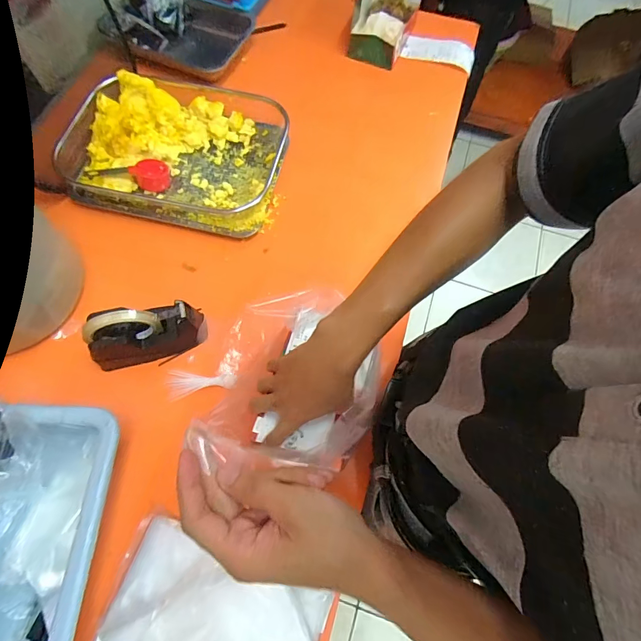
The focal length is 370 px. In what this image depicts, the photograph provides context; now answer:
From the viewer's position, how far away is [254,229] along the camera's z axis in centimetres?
63.1

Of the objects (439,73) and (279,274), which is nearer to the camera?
(279,274)

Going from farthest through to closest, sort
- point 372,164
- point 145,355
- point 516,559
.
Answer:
point 372,164 > point 145,355 > point 516,559

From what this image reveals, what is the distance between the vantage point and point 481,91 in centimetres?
166.6

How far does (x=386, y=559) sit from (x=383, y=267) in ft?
0.758

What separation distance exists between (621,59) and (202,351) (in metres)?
2.264

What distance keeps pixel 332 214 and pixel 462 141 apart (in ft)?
4.253

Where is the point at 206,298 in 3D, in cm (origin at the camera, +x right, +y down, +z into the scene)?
(-18.7, -3.7, 60.2)

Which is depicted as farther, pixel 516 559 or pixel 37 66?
pixel 37 66

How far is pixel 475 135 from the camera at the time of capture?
66.96 inches

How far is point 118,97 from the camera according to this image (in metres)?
0.681

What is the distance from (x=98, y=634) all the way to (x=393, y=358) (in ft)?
1.587

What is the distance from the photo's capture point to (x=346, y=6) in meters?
0.885

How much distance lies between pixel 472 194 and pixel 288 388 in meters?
0.256

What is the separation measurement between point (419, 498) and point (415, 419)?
118 millimetres

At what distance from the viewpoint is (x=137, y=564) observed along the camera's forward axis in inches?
17.89

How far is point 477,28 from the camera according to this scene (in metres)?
0.860

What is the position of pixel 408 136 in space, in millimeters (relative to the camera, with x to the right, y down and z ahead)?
(189, -395, 789)

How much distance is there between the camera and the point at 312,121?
2.653ft

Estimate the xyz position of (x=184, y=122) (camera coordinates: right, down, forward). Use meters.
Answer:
(-0.256, -0.372, 0.689)

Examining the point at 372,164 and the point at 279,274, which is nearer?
the point at 279,274

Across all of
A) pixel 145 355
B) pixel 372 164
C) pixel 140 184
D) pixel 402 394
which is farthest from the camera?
pixel 372 164

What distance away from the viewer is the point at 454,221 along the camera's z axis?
334 millimetres
